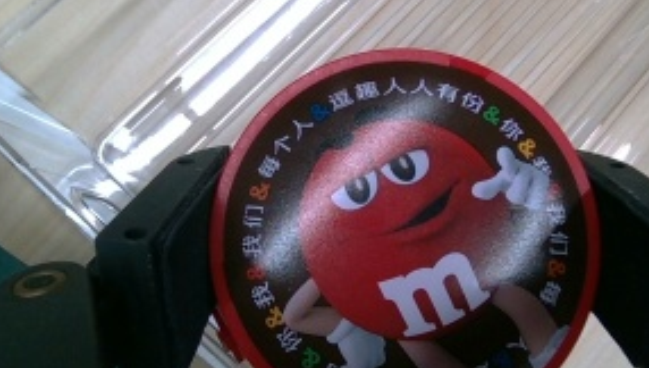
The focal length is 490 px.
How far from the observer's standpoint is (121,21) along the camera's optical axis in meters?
0.215

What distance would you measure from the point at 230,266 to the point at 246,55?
147mm

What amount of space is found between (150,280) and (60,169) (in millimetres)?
157

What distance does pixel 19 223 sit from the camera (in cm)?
20.2

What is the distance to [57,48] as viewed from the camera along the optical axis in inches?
8.39

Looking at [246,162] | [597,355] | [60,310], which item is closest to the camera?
[60,310]

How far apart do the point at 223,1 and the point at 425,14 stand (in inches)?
3.50

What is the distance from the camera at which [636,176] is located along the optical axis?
0.088 metres

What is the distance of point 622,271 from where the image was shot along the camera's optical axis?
0.080 meters

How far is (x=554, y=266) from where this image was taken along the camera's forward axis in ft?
0.267

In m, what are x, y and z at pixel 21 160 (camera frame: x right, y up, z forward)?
(-0.120, 0.010, 0.205)

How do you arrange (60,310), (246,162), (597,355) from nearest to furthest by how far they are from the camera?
(60,310) → (246,162) → (597,355)

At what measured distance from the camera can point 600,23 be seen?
0.720ft

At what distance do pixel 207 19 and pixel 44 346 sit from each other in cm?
18.0

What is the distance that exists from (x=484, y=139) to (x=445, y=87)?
11 millimetres

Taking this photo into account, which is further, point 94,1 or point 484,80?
point 94,1

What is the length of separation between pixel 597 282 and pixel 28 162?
0.207 metres

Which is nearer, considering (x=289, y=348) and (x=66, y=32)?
(x=289, y=348)

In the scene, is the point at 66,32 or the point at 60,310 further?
the point at 66,32

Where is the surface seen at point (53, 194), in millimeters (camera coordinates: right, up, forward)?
(-107, -4, 203)

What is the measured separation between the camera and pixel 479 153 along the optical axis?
0.083 meters

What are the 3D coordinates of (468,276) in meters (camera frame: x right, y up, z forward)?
(0.024, -0.016, 0.082)

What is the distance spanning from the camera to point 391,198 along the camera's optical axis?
0.083 meters
